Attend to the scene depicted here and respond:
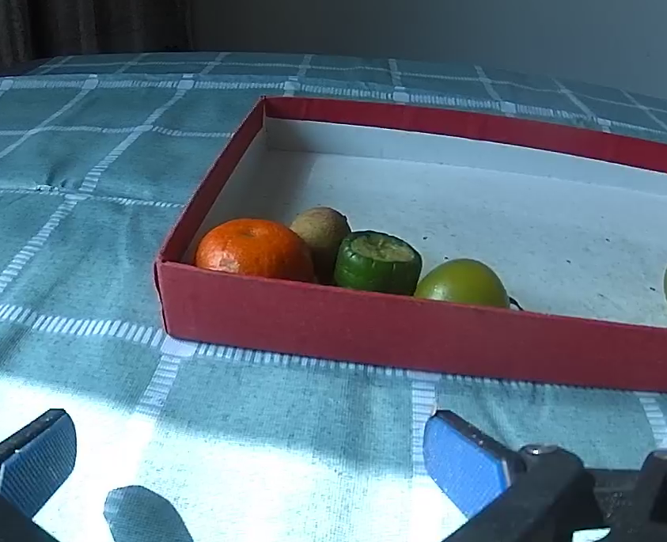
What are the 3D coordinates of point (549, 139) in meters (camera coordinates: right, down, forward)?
(0.134, -0.079, 0.340)

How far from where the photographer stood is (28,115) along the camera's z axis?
0.417 m

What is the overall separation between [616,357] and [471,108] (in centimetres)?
31.5

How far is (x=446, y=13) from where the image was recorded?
1.077 metres

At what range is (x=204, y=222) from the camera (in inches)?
9.52

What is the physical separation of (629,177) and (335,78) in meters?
0.284

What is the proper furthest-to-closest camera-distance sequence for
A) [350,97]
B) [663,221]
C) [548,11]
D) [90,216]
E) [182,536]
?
[548,11] → [350,97] → [663,221] → [90,216] → [182,536]

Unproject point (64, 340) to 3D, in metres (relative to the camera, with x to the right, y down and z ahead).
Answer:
(-0.099, 0.026, 0.203)

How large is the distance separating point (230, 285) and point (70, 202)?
0.494ft

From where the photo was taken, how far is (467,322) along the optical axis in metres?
0.187

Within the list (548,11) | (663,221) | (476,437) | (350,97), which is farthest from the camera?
(548,11)

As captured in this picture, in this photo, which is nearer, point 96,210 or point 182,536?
point 182,536

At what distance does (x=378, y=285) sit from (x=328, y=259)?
28 mm

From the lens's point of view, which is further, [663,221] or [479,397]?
[663,221]

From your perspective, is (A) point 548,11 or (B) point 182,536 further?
(A) point 548,11

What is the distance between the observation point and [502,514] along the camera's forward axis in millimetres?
78

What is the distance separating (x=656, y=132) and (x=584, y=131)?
179 millimetres

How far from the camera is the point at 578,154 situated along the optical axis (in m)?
0.341

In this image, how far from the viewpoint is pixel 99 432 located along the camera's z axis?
169 mm

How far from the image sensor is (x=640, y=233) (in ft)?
0.986

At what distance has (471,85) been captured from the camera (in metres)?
0.534

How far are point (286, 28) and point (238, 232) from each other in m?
1.093

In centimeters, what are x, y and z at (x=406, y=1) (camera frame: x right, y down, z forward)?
(15.7, -53.1, 108.6)
